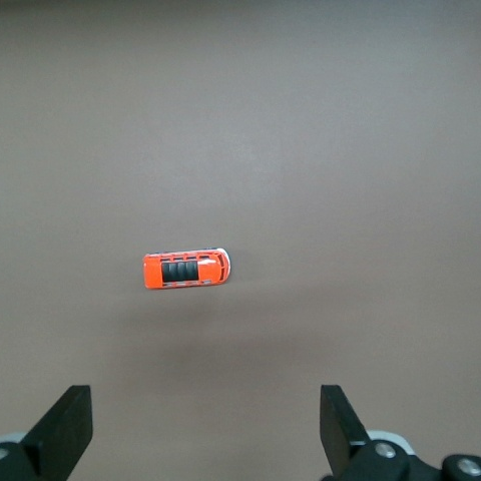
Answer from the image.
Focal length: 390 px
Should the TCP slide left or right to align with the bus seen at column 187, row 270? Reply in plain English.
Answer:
Hmm, left.
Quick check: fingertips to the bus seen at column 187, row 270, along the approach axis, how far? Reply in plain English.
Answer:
Around 0.378 m forward.
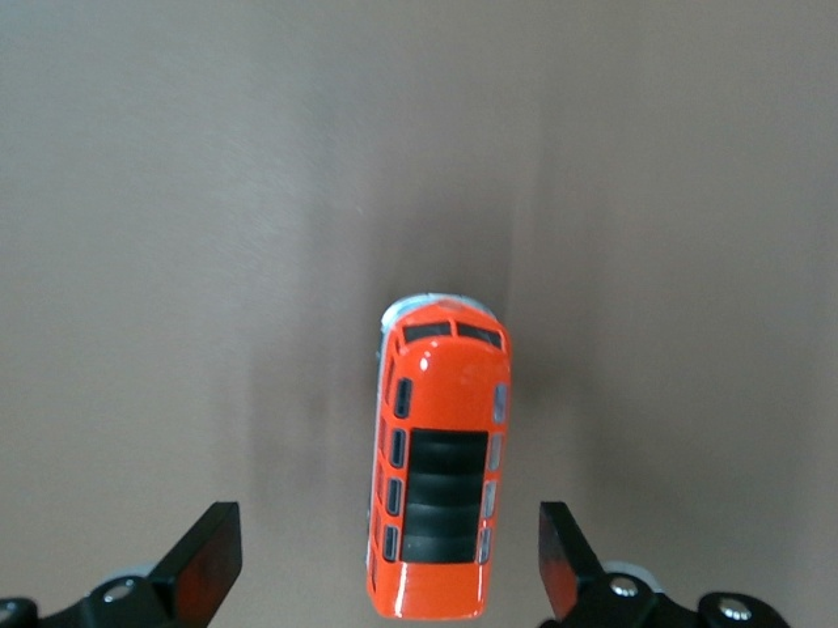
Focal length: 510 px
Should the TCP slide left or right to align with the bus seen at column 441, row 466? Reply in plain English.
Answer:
Hmm, right.
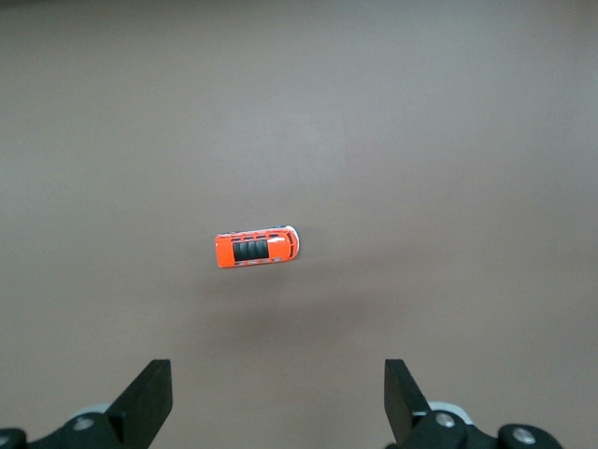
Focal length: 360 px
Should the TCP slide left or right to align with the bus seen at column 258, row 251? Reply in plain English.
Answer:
Hmm, left.
